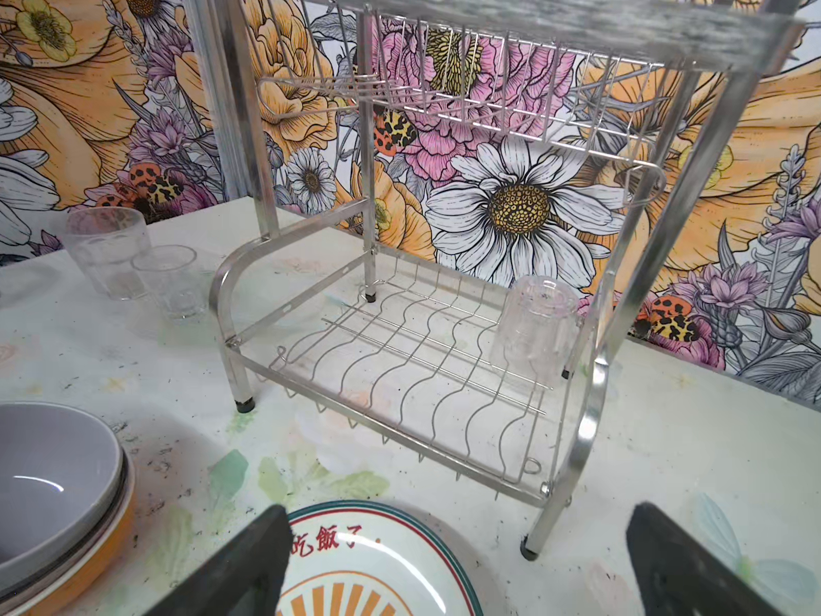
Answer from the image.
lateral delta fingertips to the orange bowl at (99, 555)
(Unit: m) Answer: left: 0.216 m
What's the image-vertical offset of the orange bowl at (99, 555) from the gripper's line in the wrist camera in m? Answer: down: 0.121 m
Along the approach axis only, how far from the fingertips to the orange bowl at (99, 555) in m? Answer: 0.068 m
